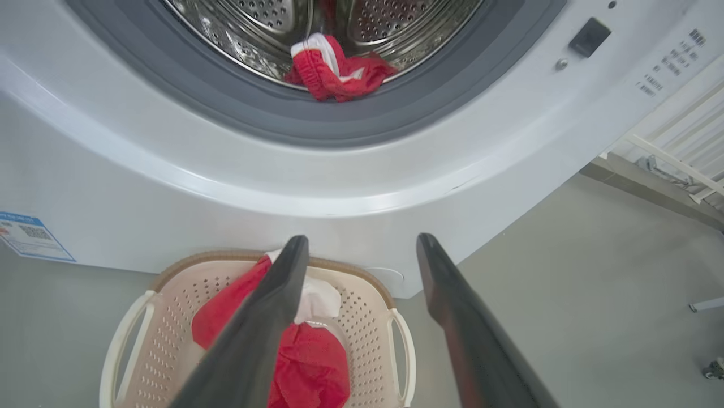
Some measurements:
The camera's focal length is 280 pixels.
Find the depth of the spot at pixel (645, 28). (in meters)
Roughly 0.183m from the viewpoint.
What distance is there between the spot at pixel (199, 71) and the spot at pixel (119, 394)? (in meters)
The distance is about 0.288m.
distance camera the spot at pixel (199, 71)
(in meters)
The spot at pixel (199, 71) sits about 0.213m away.
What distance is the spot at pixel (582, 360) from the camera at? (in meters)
Roughly 0.655m.
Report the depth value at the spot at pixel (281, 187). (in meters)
Depth: 0.298m.
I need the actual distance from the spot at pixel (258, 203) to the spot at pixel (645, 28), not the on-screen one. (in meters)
Just about 0.357m.
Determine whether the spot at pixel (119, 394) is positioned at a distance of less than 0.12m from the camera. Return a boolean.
false
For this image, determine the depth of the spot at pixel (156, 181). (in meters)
Looks like 0.254m.
